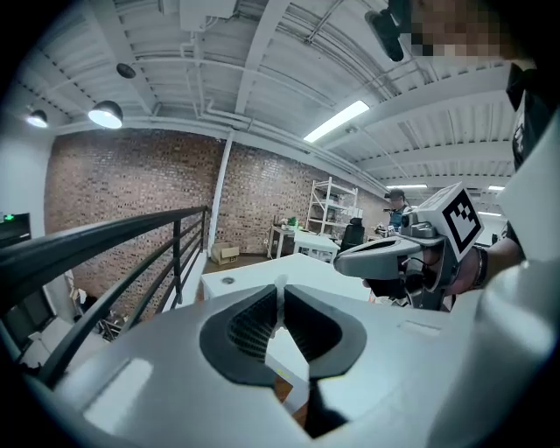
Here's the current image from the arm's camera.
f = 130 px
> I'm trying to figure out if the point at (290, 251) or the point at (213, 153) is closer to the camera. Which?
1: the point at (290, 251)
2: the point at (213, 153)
2
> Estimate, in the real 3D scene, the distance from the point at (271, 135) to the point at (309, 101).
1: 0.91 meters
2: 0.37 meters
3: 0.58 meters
1
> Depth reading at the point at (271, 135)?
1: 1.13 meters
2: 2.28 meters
2
